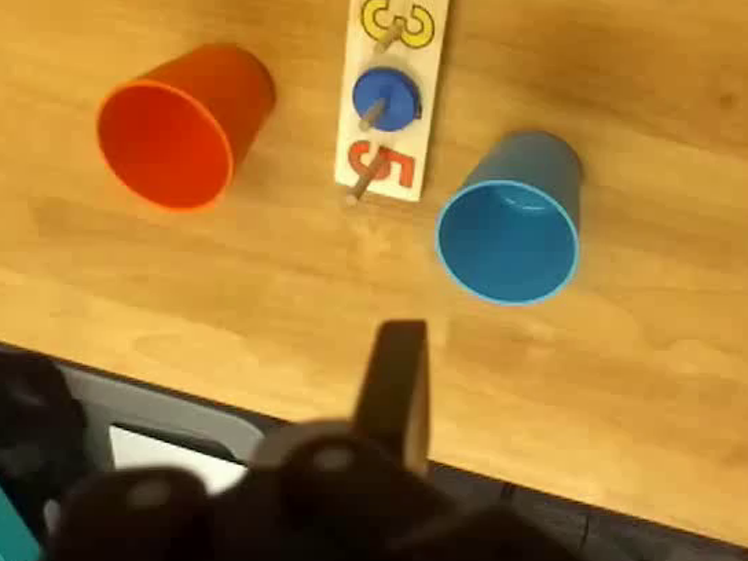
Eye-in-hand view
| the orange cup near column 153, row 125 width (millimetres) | 98 |
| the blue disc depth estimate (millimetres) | 562 |
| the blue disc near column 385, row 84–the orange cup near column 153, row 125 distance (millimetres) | 135 |
